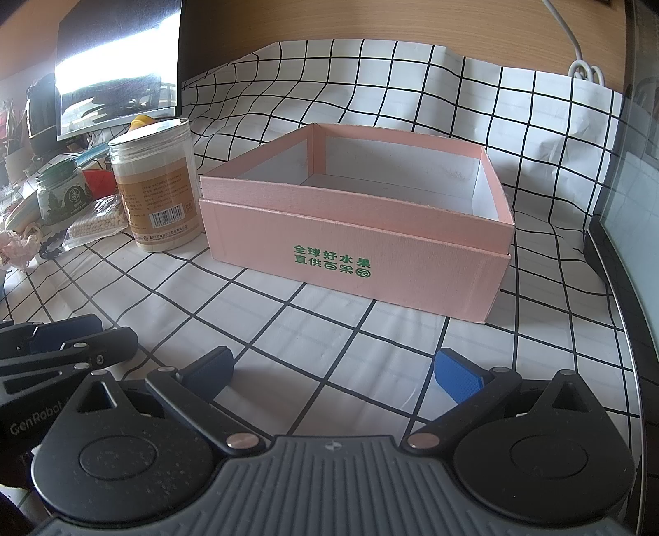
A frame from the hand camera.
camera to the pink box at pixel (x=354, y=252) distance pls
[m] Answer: 0.184m
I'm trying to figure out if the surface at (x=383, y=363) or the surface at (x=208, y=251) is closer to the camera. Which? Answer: the surface at (x=383, y=363)
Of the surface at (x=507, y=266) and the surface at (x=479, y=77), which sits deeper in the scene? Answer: the surface at (x=479, y=77)
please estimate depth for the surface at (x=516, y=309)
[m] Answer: 0.194m
